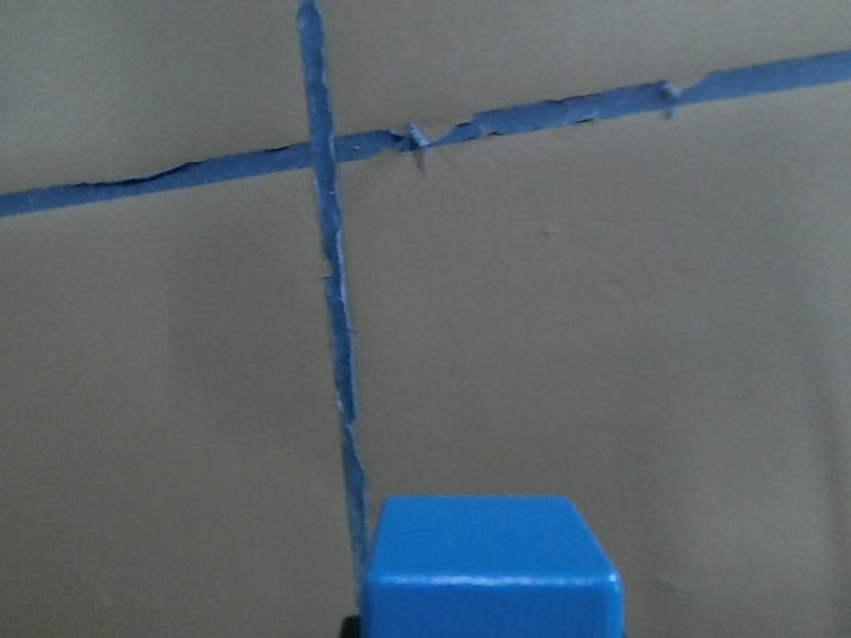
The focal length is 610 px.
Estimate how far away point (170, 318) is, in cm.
24.8
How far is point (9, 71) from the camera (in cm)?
26.6
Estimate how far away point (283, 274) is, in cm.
23.8
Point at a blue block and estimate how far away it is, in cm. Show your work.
Position in the image: (462, 565)
Edges: (368, 567), (613, 567)
Size in the image = 613 - 368 = 245 px
Real size ~ 3.8 cm
Depth = focal length * real size / size in the image = 610 * 3.8 / 245 = 9.5 cm
